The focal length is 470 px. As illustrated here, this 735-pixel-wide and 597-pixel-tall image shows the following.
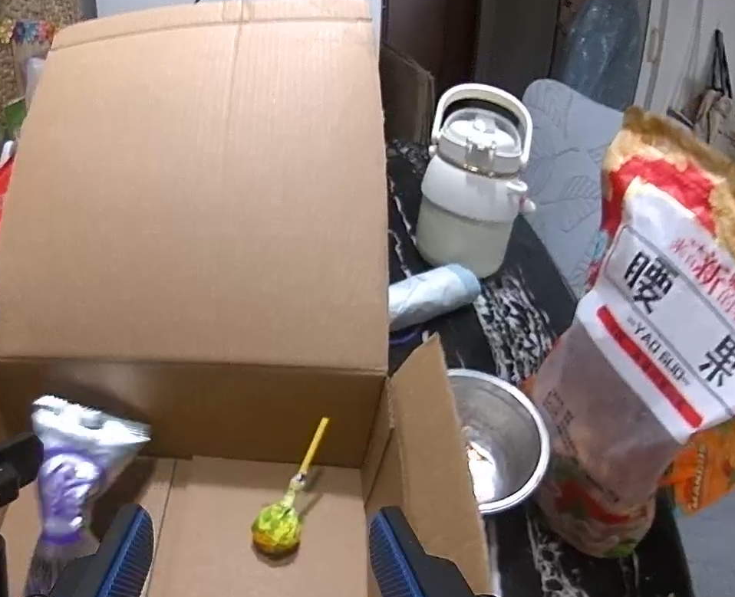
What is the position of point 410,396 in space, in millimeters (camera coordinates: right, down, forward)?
(20, 43, 210)

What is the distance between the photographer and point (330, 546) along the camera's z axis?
0.238 m

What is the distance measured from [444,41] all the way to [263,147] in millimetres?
3609

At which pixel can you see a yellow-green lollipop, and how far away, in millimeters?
[277,529], 217 millimeters

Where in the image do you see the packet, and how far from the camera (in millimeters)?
[72,472], 196 millimeters

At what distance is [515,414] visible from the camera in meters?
0.280

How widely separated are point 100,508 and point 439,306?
30.8cm

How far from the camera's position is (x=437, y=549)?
0.149 meters

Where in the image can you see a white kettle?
(475,188)

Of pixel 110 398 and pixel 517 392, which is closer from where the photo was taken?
pixel 110 398

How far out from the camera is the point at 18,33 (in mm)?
352

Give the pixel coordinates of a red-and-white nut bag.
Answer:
(693, 326)

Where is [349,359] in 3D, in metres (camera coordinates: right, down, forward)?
(-0.009, 0.030, 0.234)

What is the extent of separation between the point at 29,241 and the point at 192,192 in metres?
0.101

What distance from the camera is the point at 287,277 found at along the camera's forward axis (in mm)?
237

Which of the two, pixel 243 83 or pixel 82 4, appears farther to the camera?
pixel 82 4

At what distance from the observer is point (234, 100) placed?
25.5cm

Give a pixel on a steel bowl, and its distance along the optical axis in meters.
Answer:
(502,434), 0.290 meters

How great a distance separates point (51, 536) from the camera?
173 mm

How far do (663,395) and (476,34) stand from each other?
3691 millimetres

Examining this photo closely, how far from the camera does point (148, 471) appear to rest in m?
0.252

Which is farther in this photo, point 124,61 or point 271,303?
point 124,61
